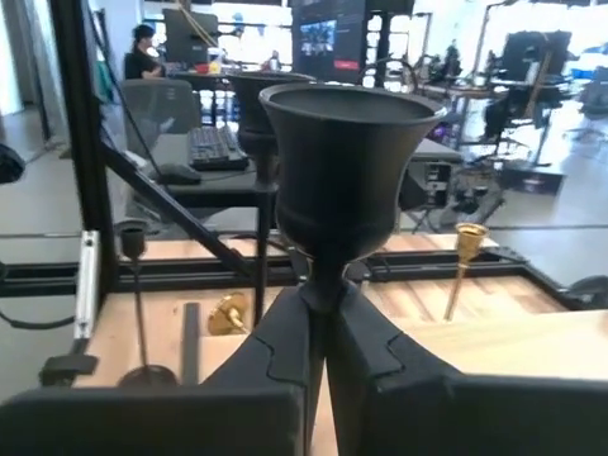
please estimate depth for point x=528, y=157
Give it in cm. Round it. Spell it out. four hundred sixty-six centimetres
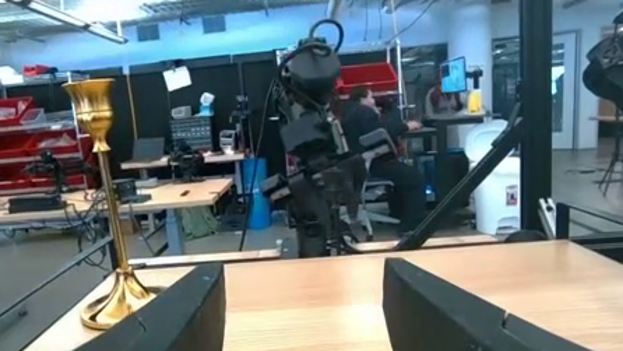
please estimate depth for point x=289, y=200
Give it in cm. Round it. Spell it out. sixty-two centimetres
